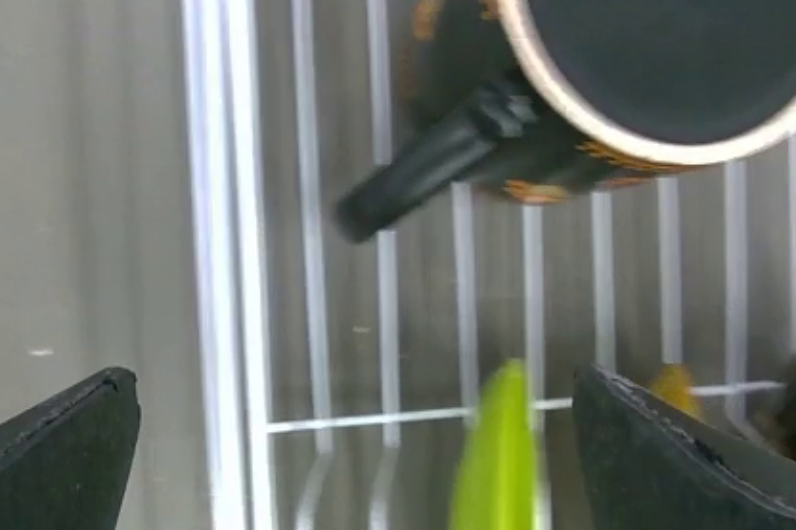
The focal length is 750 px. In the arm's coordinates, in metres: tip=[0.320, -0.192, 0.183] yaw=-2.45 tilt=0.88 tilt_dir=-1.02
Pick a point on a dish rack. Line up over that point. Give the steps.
Dish rack: pixel (347, 354)
Where the gripper would land: (289, 334)
Offset right in the picture: about 0.024 m
Offset up in the picture: about -0.008 m
Picture right, in the arm's axes = (cos(yaw), sin(yaw)) = (cos(-2.45), sin(-2.45)) = (-0.770, -0.638)
Picture up, in the arm's axes = (-sin(yaw), cos(yaw)) = (0.638, -0.770)
Move = offset right * picture right + offset up * picture up = 0.024 * (-0.770, -0.638) + (-0.008) * (0.638, -0.770) = (-0.024, -0.009) m
Target = tip + move = (0.320, -0.192) + (-0.024, -0.009) = (0.296, -0.201) m
Length of the move = sqrt((-0.024)^2 + (-0.009)^2) = 0.026 m
Already lined up (within 0.02 m)? 0.026 >= 0.02, so no
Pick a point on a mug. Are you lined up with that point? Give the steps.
Mug: pixel (649, 10)
Where the gripper would land: (289, 334)
Offset right in the picture: about 0.083 m
Offset up in the picture: about 0.091 m
Picture right, in the arm's axes = (cos(yaw), sin(yaw)) = (cos(-2.45), sin(-2.45)) = (-0.770, -0.638)
Picture up, in the arm's axes = (-sin(yaw), cos(yaw)) = (0.638, -0.770)
Move = offset right * picture right + offset up * picture up = 0.083 * (-0.770, -0.638) + 0.091 * (0.638, -0.770) = (-0.006, -0.123) m
Target = tip + move = (0.320, -0.192) + (-0.006, -0.123) = (0.314, -0.315) m
Length of the move = sqrt((-0.006)^2 + (-0.123)^2) = 0.123 m
Lined up (within 0.02 m)? 0.123 >= 0.02, so no
